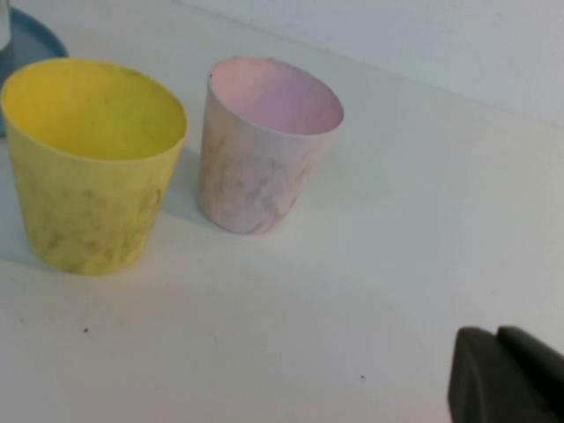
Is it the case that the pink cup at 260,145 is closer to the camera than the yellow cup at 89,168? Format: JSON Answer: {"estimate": false}
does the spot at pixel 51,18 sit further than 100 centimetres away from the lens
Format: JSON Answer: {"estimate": false}
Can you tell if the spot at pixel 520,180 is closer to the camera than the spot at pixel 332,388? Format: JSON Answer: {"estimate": false}
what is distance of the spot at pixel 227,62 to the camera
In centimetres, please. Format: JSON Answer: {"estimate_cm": 33.5}
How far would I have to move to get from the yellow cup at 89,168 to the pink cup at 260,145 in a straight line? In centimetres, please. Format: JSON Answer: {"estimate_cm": 10.4}
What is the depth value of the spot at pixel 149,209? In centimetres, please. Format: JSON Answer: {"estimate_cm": 29.3}
